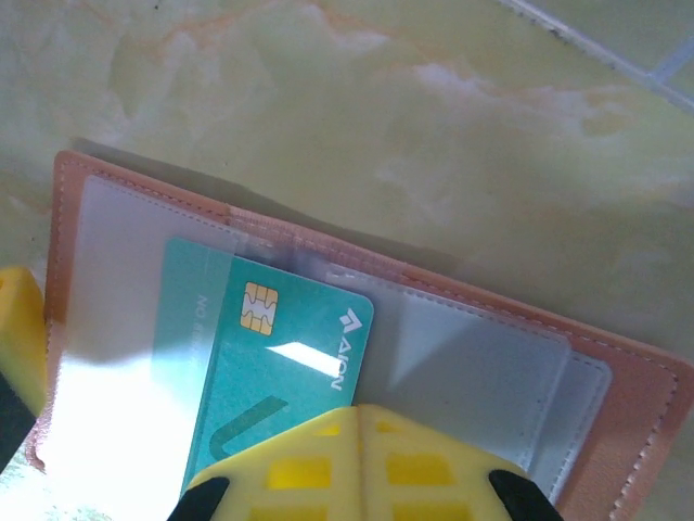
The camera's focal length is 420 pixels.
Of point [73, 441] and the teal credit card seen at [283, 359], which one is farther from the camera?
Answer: point [73, 441]
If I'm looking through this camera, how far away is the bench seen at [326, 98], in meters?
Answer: 0.096 m
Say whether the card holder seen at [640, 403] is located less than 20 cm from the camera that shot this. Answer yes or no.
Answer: yes
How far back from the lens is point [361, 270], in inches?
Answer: 3.9 in
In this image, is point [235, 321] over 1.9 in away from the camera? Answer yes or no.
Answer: yes
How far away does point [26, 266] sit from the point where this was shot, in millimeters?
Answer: 134 mm
